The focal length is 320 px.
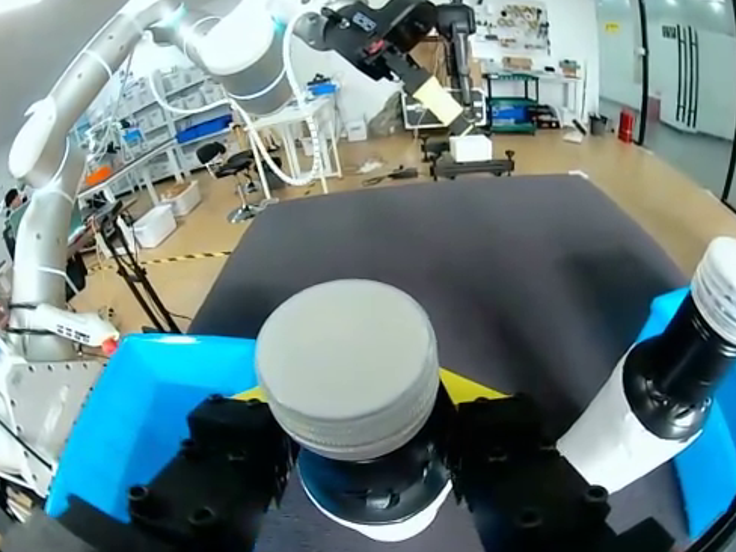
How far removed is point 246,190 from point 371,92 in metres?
2.070

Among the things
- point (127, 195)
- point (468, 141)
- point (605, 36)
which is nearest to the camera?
point (468, 141)

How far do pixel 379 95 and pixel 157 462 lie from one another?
4018 millimetres

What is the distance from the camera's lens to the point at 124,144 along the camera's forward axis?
213.6 centimetres

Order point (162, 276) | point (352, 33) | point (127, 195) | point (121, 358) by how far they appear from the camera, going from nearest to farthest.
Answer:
1. point (121, 358)
2. point (352, 33)
3. point (162, 276)
4. point (127, 195)

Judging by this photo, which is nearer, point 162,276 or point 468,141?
point 162,276

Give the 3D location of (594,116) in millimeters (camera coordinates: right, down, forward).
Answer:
(2913, -2030, 2958)

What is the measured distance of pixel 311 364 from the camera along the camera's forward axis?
0.069m

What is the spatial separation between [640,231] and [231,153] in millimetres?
3259

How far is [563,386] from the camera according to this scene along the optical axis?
0.762 ft

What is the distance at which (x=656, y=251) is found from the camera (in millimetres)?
329

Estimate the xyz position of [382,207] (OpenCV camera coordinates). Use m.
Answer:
(0.024, -0.115, 0.528)

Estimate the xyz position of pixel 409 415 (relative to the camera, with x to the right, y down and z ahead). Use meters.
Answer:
(0.009, 0.032, 0.067)

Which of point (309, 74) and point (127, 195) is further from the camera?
point (127, 195)

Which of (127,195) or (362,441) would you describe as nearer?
(362,441)

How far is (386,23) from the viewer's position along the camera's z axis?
0.795 feet

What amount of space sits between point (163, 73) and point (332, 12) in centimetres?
437.4

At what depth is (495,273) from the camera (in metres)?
0.364

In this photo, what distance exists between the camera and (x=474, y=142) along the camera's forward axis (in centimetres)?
214.0

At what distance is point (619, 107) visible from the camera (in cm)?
279.4

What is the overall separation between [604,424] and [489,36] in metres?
4.335

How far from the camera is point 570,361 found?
250mm

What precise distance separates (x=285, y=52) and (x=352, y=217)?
11.19 inches
